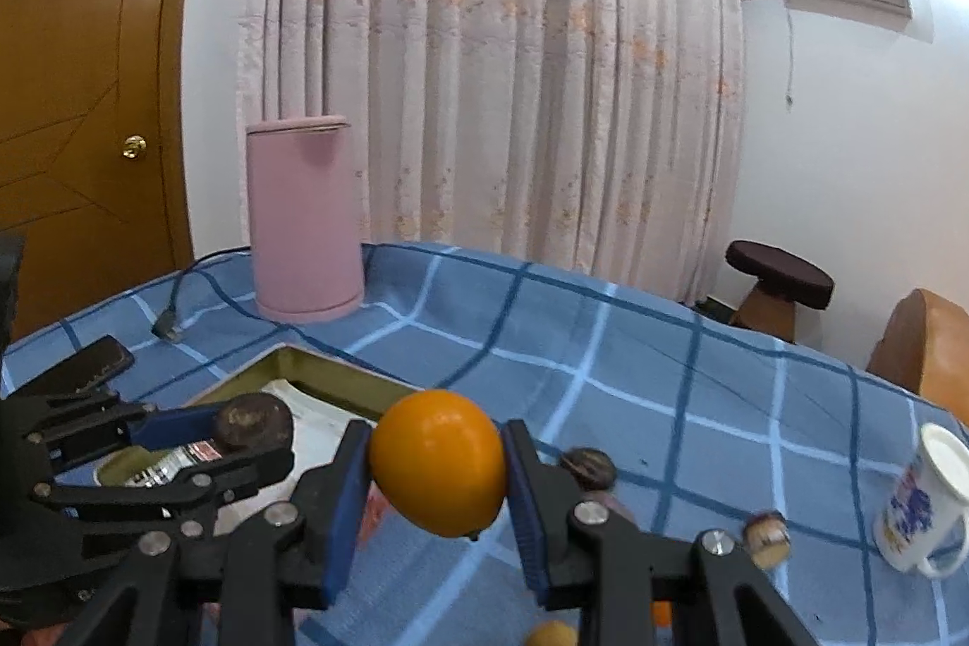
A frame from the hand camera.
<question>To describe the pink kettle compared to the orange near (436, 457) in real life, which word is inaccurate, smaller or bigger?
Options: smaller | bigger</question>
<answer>smaller</answer>
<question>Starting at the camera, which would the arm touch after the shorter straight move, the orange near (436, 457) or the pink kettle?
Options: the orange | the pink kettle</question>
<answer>the orange</answer>
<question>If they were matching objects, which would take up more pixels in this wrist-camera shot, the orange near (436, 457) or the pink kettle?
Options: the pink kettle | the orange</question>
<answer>the orange</answer>
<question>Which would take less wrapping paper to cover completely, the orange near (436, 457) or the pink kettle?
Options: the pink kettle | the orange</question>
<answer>the orange</answer>
